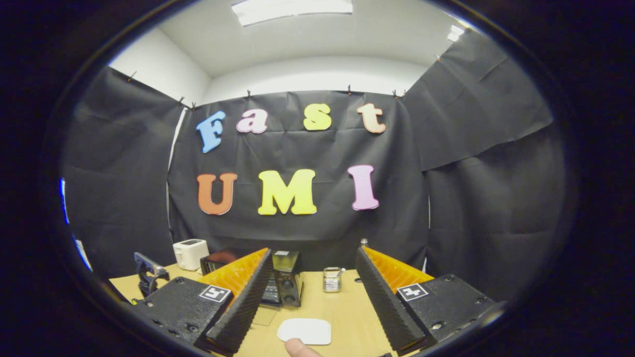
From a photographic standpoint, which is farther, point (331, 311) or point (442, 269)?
point (442, 269)

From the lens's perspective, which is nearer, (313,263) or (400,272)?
(400,272)

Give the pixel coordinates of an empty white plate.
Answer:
[304,331]

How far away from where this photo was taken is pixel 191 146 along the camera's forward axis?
1.108 m

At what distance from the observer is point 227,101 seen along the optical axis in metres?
1.254

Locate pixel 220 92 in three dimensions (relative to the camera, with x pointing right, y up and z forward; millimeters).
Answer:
(-1303, 1357, 1749)

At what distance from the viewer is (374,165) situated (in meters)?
1.060

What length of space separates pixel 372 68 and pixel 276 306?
2.547 m

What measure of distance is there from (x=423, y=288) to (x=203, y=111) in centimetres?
179.9

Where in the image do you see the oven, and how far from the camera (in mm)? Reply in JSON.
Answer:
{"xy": [287, 284], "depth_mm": 407}

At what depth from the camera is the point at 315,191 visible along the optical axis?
3.426ft

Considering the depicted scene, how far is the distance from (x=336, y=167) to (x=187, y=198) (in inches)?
43.68

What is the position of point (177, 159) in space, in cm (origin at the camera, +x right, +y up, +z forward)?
(-117.6, 20.2, 106.4)

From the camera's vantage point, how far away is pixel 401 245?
912 mm

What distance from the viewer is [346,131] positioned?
1.149 m

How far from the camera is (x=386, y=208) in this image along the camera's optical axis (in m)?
0.997

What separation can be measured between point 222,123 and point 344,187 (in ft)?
3.713

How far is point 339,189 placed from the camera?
1042 mm
